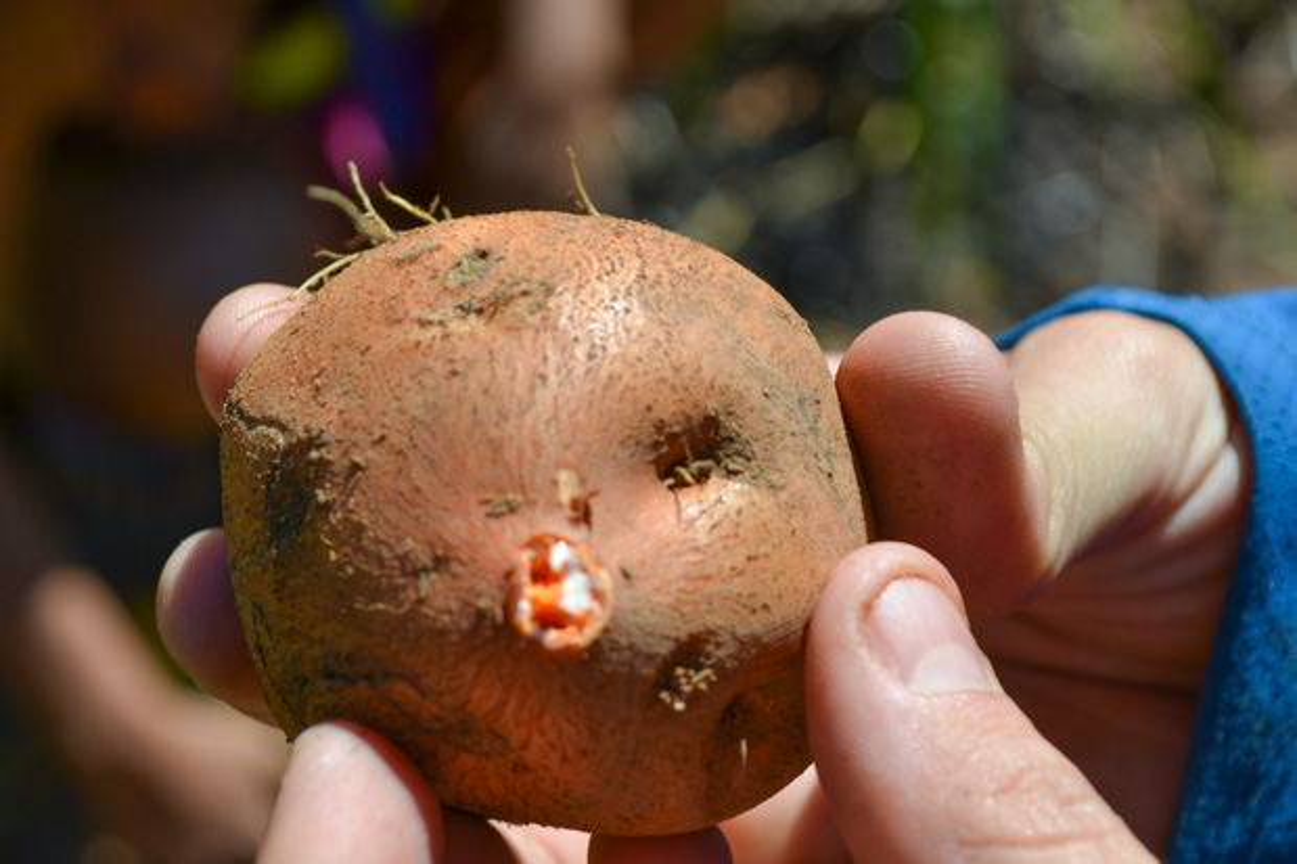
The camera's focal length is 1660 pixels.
[request] Before the grasp: does the sweet potato at column 542, row 515 fit within a 4 cm grip aperture?
[reply] no
